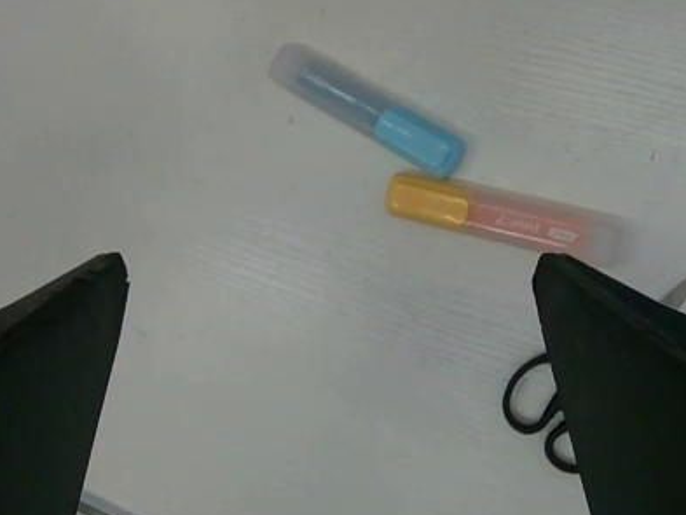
**With a horizontal ruler's zero at the left edge of the photo, which has the larger reading, the blue highlighter located at <311, 75> or the pink highlighter located at <512, 219>?
a) the blue highlighter b) the pink highlighter**
b) the pink highlighter

**If this shot were printed on clear film and looked at from the front, would the pink highlighter located at <512, 219> appear on the left or right of the blue highlighter located at <311, 75>?
a) right b) left**
a) right

